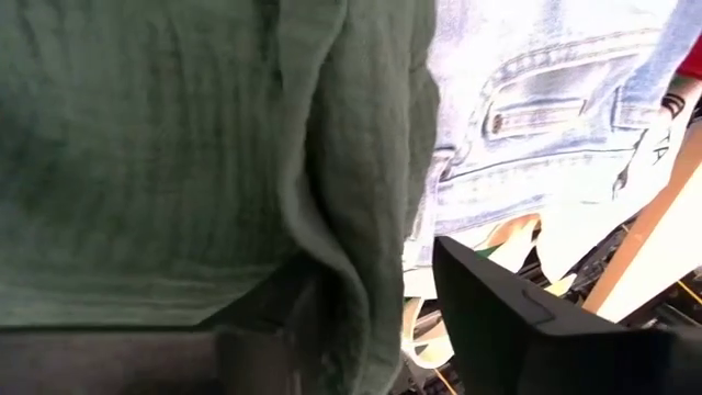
> distance camera the spot at pixel (x=461, y=156)
about 182mm
> Which sits in front relative to the camera, the spot at pixel (x=572, y=313) or the spot at pixel (x=627, y=258)?
the spot at pixel (x=572, y=313)
> I'm trying to figure out if the spot at pixel (x=655, y=169) or the spot at pixel (x=517, y=316) is closer to the camera. Which?
the spot at pixel (x=517, y=316)
> dist the spot at pixel (x=572, y=313) to the spot at pixel (x=627, y=258)?
about 670mm
> I'd like to know the distance between the spot at pixel (x=461, y=156) and the spot at pixel (x=655, y=169).
about 335mm
> I'm trying to tell which is farther from the camera, the spot at pixel (x=500, y=36) or the spot at pixel (x=460, y=214).
the spot at pixel (x=460, y=214)
